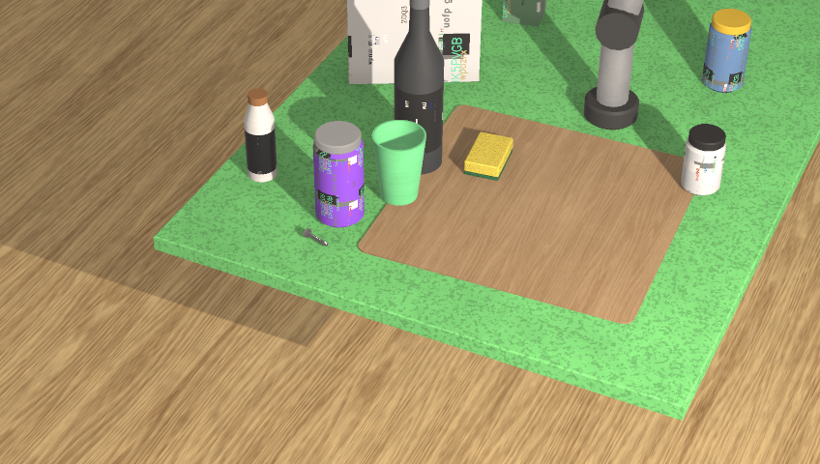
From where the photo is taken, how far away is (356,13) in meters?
2.68

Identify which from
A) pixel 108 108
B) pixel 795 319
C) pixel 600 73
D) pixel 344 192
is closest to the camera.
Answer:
pixel 344 192

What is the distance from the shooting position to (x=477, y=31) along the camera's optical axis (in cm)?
270.9

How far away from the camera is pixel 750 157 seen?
8.549 ft

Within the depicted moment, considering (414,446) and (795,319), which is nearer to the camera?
(414,446)

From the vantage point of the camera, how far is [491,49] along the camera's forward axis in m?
2.85

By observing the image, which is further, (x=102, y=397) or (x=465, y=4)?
(x=102, y=397)

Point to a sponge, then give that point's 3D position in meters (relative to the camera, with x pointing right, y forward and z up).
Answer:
(488, 156), at (0.123, 2.555, 0.119)

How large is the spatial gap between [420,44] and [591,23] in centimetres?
58.6

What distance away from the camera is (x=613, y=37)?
2.56 m

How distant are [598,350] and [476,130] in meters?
0.54

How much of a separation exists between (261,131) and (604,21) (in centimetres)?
56.0

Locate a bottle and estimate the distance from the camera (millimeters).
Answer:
(260, 137), 2494 millimeters

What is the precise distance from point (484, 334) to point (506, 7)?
2.737 feet

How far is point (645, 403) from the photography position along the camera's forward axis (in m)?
2.19

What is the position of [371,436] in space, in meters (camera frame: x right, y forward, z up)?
(-0.079, 3.382, -0.423)

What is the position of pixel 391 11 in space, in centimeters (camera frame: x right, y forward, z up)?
(-3.1, 267.7, 36.2)

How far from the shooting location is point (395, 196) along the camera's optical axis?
8.152ft

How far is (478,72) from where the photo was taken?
276.1cm
